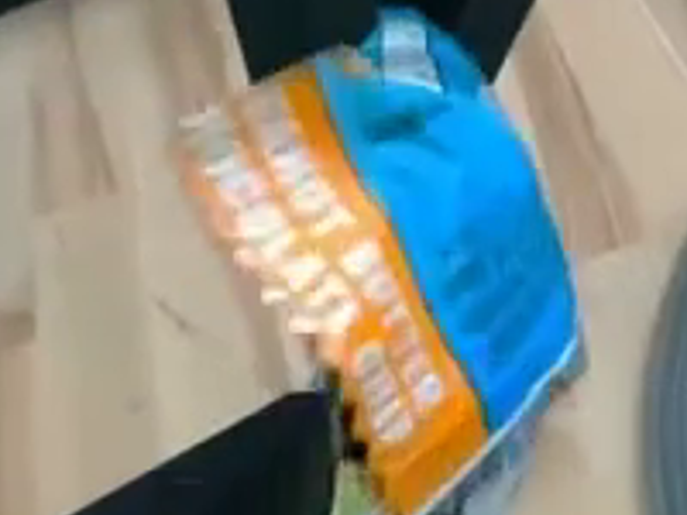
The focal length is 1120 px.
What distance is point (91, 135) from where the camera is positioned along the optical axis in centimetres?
50.6

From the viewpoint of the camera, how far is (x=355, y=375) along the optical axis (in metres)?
0.069

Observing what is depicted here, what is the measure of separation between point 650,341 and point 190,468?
266 millimetres

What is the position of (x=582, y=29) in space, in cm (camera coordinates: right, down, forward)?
(9.4, -9.0, 43.3)

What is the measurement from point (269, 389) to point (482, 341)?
0.313 m

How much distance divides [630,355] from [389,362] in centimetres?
28.0

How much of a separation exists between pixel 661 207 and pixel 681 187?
11mm

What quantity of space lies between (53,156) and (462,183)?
0.449m

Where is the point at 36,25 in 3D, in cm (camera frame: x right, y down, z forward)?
(-14.1, -11.0, 57.5)

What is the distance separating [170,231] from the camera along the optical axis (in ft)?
1.478

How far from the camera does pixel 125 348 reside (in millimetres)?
422

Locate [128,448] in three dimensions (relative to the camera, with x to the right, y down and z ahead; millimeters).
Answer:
(-68, 63, 394)

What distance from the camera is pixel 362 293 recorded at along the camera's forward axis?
0.070m

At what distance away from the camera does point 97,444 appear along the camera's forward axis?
15.75 inches

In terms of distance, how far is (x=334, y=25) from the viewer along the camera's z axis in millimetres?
139

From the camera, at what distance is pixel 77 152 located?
19.78 inches

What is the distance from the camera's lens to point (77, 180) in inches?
19.33
